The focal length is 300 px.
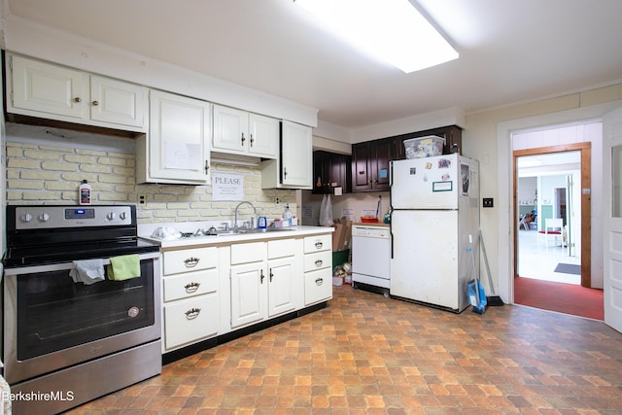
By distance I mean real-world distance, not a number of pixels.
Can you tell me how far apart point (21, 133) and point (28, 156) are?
0.17m

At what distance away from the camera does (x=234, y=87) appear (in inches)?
115

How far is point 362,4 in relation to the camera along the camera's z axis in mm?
1752

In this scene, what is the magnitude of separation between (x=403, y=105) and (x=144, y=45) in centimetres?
271

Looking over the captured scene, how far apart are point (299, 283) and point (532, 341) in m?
2.10

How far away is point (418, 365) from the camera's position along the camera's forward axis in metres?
2.18

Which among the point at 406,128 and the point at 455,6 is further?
the point at 406,128

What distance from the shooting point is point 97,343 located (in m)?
1.85

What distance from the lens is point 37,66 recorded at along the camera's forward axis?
6.53 ft

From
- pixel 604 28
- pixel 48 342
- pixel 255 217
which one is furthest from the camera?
pixel 255 217

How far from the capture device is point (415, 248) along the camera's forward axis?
356 centimetres

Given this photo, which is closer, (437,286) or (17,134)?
(17,134)

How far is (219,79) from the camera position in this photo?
2.80 metres

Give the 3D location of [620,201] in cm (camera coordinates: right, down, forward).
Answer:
(291, -5, 283)

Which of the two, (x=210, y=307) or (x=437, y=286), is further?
(x=437, y=286)

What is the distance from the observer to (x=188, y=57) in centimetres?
241

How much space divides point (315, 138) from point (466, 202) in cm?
210

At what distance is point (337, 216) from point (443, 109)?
2439mm

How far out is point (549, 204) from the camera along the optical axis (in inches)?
379

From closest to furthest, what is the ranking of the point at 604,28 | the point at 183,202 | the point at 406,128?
the point at 604,28 → the point at 183,202 → the point at 406,128

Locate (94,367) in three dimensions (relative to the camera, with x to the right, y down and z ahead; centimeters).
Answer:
(-131, 97, 183)

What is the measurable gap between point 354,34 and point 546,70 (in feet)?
6.18

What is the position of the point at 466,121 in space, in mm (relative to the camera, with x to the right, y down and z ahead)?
(1988, -1109, 3869)
